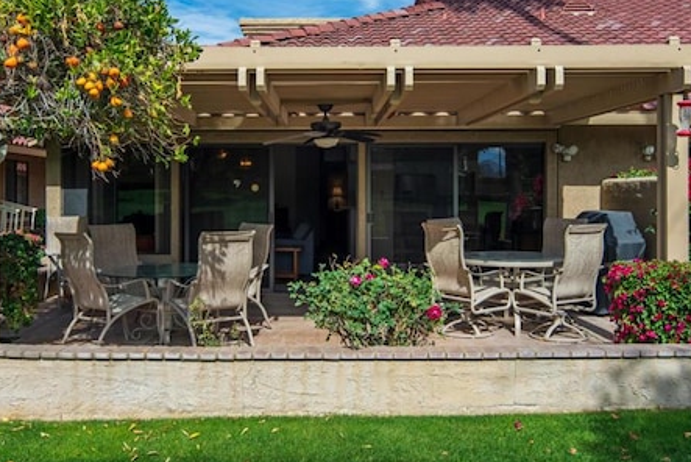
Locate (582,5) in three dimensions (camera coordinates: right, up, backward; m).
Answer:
(4.18, 3.98, -11.16)

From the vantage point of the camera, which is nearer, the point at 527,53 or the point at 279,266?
the point at 527,53

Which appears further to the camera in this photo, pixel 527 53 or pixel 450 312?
pixel 450 312

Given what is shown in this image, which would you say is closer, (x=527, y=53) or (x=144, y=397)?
(x=144, y=397)

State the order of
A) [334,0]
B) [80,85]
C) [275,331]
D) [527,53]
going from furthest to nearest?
[334,0]
[275,331]
[527,53]
[80,85]

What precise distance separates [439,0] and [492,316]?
22.5ft

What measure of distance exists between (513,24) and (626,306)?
647cm

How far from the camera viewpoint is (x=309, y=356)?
4.15 meters

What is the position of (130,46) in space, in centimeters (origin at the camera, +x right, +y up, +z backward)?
(-129, 111, -374)

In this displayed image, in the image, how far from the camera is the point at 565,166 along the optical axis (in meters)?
8.86

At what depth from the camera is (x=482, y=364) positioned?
419 centimetres

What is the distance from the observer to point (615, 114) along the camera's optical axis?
8079mm

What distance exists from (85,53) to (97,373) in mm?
2002

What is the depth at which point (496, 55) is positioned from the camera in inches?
203

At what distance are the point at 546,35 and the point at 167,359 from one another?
763cm

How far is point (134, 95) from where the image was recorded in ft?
13.0

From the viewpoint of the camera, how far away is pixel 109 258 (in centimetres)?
709

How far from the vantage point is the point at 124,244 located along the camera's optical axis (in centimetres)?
732

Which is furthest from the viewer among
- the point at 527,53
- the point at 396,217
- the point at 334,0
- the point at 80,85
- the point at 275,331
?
the point at 334,0

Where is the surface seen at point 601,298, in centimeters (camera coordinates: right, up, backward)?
(291, -77, -737)

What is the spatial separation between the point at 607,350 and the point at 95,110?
3.63 meters

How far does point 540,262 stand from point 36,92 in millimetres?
4650

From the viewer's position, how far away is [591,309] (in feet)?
22.4
